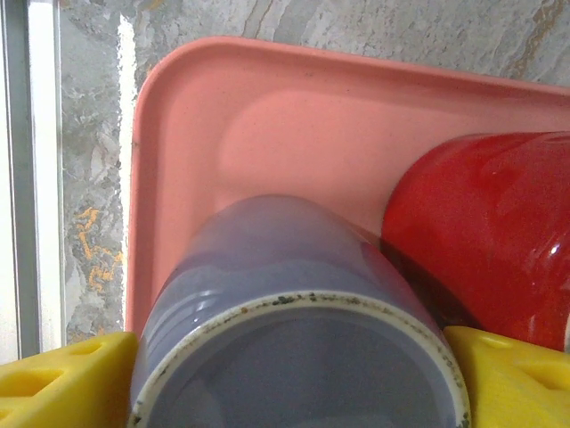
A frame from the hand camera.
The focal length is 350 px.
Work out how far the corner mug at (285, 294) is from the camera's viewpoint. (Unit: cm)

6.2 centimetres.

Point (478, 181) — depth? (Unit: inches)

4.2 inches.

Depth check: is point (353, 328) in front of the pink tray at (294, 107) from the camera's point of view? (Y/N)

Y.

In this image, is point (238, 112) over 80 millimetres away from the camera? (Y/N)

Y.

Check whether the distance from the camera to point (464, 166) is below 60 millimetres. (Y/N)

N.

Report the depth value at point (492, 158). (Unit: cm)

10.8 centimetres.

